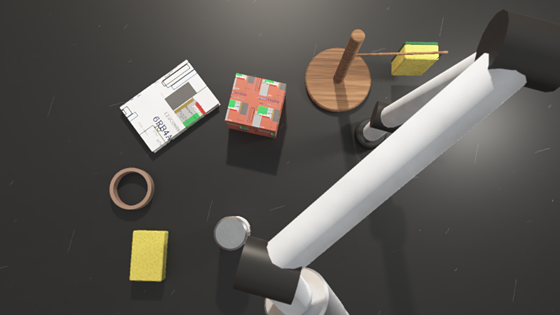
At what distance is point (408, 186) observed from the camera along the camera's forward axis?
0.979 metres

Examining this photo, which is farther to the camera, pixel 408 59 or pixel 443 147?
pixel 408 59

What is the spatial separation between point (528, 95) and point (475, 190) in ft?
0.860

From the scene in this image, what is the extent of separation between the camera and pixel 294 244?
1.261ft

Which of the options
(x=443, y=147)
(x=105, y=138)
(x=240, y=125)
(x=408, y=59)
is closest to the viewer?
(x=443, y=147)

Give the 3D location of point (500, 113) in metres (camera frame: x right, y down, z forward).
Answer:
(0.513, -0.102, 1.003)

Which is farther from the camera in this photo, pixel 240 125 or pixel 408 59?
pixel 240 125

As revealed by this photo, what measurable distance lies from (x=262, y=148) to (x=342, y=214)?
62.7 cm

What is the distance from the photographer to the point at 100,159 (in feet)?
3.217

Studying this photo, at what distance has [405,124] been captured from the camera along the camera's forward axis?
36.5 cm

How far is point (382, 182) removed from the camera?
1.184ft

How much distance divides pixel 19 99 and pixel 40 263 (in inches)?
14.89

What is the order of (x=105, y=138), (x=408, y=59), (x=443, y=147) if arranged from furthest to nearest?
(x=105, y=138) > (x=408, y=59) > (x=443, y=147)

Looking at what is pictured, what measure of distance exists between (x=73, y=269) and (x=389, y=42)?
34.72 inches

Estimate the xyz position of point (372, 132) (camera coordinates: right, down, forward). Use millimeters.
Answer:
(190, -52, 889)

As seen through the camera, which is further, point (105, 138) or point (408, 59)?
point (105, 138)

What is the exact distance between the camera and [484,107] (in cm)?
34.0

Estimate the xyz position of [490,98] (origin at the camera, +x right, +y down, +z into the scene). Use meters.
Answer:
(0.164, -0.046, 0.337)

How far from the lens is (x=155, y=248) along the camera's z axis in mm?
918

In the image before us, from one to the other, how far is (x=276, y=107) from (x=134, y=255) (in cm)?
43.5

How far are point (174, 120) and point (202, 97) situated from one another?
3.23 inches

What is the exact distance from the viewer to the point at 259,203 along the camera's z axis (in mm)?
971

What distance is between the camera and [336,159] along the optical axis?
38.79 inches
